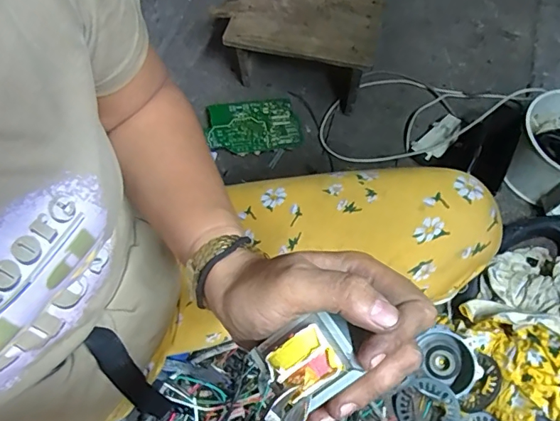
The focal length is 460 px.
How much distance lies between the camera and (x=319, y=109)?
96.6cm

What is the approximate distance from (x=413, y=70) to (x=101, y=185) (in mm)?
895

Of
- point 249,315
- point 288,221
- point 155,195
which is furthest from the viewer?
point 288,221

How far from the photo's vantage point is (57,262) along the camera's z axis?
261 mm

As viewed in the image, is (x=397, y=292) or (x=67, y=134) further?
(x=67, y=134)

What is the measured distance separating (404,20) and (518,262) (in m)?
0.619

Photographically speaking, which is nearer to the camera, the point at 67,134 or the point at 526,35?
the point at 67,134

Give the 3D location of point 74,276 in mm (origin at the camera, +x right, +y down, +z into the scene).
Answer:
(-127, 41, 282)

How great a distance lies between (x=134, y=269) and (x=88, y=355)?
0.077m

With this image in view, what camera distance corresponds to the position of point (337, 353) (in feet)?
0.735

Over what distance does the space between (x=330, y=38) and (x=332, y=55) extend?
4.0 centimetres

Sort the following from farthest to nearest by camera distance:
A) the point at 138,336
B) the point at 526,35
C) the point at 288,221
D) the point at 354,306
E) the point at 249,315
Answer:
the point at 526,35 → the point at 288,221 → the point at 138,336 → the point at 249,315 → the point at 354,306

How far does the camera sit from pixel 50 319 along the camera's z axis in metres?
0.315

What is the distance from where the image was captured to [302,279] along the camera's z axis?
0.220m

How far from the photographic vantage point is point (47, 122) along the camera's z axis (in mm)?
246

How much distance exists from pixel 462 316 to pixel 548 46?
70.7 cm

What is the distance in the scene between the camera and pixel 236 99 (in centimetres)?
97.0

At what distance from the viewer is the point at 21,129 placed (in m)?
0.235

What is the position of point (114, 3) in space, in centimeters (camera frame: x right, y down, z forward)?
(-10.2, -12.8, 28.4)

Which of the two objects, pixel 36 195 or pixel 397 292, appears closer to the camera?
pixel 397 292

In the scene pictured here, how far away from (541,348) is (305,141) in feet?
1.786

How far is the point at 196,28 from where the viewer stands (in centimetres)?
106.2

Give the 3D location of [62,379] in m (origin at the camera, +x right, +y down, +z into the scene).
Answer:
(-0.169, 0.131, 0.357)
